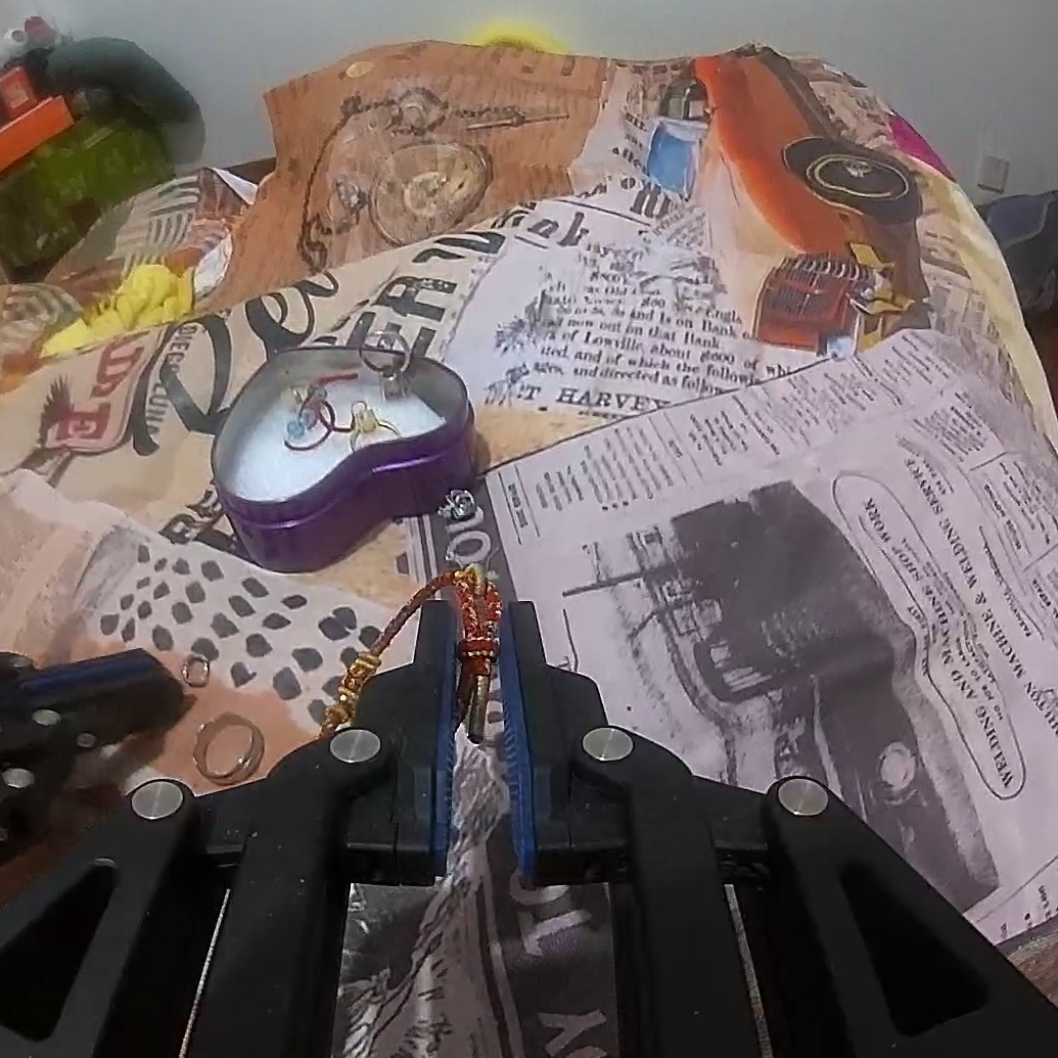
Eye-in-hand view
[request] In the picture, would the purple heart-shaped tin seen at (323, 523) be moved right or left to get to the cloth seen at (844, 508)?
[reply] right
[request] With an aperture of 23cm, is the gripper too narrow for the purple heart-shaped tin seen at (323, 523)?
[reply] Nope.
